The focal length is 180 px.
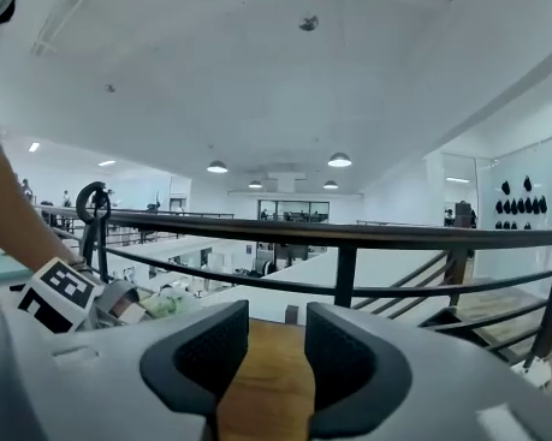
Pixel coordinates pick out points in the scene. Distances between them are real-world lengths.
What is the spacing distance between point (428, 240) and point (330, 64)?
121.38 inches

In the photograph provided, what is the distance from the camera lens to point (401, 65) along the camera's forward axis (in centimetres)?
199.8

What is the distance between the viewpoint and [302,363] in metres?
0.326

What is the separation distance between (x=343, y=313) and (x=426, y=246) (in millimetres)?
660

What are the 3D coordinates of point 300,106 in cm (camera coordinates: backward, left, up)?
(-319.8, -46.7, 225.1)

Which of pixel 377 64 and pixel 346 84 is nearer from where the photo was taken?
pixel 377 64

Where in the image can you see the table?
(266, 416)

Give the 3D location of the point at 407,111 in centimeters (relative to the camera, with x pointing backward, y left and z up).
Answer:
(-231.5, -216.4, 180.0)

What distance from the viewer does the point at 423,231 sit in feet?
1.673

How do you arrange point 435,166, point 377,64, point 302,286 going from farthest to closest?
1. point 435,166
2. point 377,64
3. point 302,286

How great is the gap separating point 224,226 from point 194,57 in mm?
3066

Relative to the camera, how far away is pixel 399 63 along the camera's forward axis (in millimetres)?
1965

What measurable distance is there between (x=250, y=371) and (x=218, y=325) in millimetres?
338

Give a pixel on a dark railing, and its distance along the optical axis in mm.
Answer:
[357,237], 560 mm

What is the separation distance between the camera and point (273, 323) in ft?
1.572

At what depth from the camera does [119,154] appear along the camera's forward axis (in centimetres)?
394.9

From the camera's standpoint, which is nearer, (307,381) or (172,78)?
(307,381)

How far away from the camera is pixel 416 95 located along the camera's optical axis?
6.414ft

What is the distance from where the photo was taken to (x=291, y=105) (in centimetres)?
316.9
